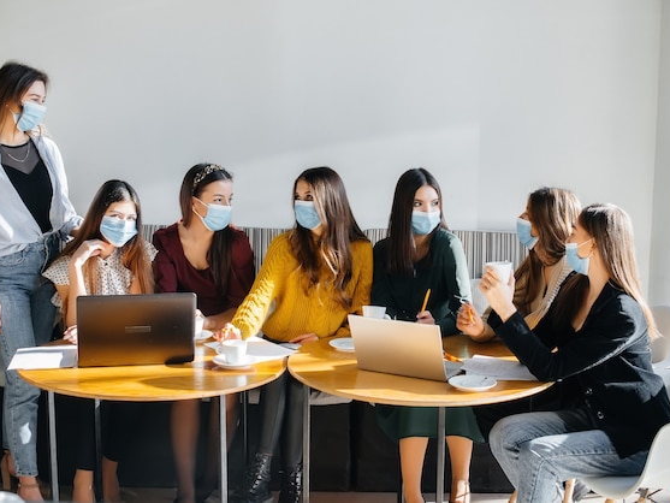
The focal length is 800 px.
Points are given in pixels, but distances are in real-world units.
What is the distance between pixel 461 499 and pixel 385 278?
0.84 m

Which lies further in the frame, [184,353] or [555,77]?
[555,77]

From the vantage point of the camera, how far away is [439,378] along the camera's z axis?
90.0 inches

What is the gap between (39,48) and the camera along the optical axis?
3.97 metres

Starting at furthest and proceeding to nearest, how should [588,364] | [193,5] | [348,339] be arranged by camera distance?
[193,5]
[348,339]
[588,364]

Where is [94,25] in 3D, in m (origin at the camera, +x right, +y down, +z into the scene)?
(-1.20, -1.12, 3.96)

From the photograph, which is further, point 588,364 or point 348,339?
point 348,339

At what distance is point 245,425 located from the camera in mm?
2972

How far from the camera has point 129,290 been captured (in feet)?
9.66

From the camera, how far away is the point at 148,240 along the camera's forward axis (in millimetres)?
3755

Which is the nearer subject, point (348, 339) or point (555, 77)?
point (348, 339)

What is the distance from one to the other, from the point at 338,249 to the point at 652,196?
1.98 metres

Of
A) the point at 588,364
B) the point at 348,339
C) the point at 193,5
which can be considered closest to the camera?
the point at 588,364

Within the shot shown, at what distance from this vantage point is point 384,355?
2.33 metres

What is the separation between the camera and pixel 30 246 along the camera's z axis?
294 centimetres

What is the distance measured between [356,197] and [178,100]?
102cm

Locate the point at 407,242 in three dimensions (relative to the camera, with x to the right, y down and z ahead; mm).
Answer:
(272, -34, 3012)

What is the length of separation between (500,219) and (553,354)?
73.4 inches

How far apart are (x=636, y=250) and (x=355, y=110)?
161 centimetres

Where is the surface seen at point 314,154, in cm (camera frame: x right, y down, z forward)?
(-10, -49, 405)

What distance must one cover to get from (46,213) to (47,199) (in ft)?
0.18

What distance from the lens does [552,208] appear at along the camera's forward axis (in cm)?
291

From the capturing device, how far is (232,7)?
13.0 feet
